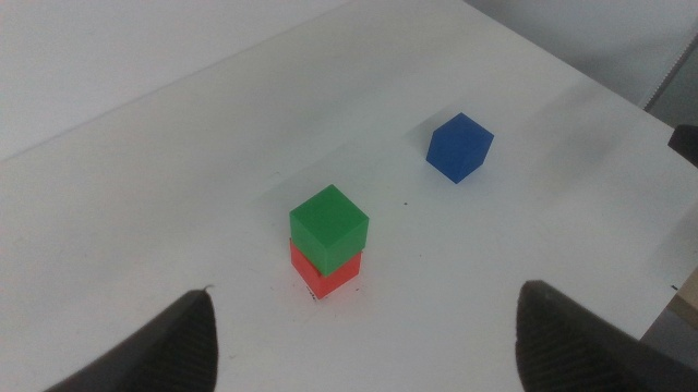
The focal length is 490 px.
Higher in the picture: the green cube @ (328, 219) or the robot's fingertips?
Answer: The green cube @ (328, 219) is higher in the picture.
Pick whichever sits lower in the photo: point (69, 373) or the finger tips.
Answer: In the photo, point (69, 373) appears lower than the finger tips.
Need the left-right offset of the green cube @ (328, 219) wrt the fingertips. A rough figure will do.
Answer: About 2 centimetres to the left, I think.
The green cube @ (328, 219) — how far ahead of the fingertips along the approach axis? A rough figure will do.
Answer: That'd be 29 centimetres.
